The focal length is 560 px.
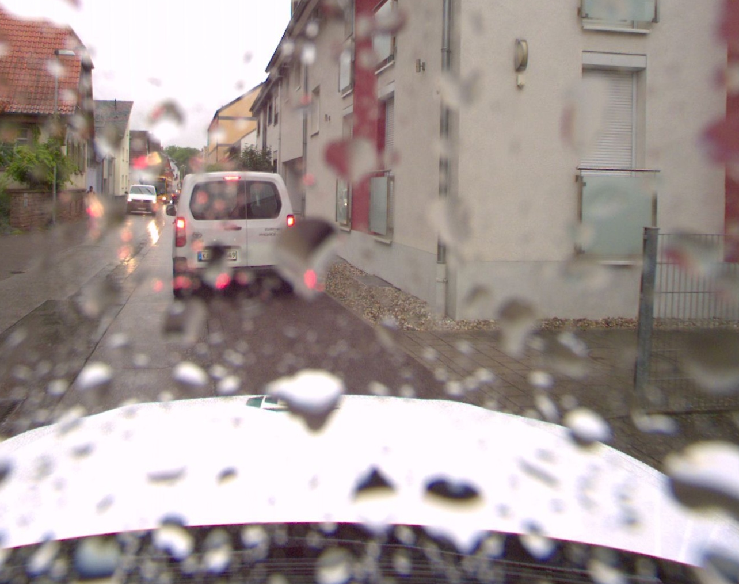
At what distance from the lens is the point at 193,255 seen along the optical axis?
7431 mm

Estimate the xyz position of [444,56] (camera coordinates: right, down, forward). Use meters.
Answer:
(0.90, -2.84, 6.65)

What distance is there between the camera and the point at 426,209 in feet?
25.4

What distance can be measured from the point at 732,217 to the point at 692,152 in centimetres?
95

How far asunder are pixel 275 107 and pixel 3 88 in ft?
36.8

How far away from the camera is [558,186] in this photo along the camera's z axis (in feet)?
23.6

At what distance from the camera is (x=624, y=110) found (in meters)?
7.44

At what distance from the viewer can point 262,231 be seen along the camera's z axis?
763 cm

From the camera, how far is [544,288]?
7.32 m

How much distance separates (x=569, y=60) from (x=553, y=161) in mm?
1244

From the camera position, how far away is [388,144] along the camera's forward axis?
9628 mm

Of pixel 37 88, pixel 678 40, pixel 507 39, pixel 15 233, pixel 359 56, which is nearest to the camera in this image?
pixel 507 39

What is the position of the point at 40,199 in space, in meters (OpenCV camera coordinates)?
(-11.32, -2.98, 17.54)

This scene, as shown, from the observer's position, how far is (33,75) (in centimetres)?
1939

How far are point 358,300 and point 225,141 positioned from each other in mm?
50054

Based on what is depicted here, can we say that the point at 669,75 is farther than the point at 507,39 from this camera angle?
Yes

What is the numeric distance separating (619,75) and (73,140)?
71.4 ft

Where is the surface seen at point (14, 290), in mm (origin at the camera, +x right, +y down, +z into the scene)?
(-5126, 36, 7529)

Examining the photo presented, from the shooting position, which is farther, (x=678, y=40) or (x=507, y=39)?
(x=678, y=40)

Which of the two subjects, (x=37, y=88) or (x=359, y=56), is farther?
(x=37, y=88)

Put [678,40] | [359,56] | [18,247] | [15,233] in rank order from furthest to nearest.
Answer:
[15,233] → [18,247] → [359,56] → [678,40]

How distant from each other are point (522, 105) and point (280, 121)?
54.1ft

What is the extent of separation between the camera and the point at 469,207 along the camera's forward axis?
6.89 meters
